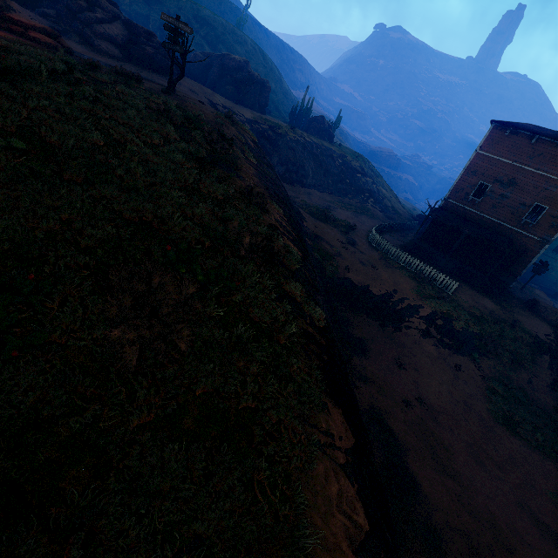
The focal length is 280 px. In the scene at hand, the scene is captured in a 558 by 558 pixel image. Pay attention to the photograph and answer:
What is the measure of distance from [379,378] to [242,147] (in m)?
13.2

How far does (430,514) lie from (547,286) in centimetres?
4992

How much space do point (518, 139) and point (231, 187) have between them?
23.8m

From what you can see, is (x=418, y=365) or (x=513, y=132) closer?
(x=418, y=365)

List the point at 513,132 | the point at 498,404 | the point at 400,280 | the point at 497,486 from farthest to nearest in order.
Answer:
1. the point at 513,132
2. the point at 400,280
3. the point at 498,404
4. the point at 497,486

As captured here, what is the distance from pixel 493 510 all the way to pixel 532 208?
21.2 metres

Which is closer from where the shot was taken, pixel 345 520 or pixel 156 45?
pixel 345 520

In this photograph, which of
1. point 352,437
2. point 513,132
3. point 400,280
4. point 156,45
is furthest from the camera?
point 156,45

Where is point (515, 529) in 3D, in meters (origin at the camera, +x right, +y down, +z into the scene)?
(7.61, 8.06, 8.97)

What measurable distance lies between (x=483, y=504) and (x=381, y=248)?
17.2 metres

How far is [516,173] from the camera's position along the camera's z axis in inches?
828

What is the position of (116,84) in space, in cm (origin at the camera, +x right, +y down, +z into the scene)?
(-607, -728, 1042)

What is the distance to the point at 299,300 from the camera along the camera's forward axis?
618cm

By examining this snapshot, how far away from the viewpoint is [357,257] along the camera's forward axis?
1978cm

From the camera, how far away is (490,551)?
8133 mm

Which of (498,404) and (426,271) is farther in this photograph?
(426,271)

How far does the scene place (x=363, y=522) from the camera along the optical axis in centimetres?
347

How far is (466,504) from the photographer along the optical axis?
29.9 ft

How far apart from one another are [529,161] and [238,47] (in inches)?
2197

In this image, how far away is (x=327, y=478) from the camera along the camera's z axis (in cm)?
365

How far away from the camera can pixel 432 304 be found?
17.8 m

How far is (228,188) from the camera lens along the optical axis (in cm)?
863

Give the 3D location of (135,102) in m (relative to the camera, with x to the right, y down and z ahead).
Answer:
(-4.73, -5.83, 9.21)
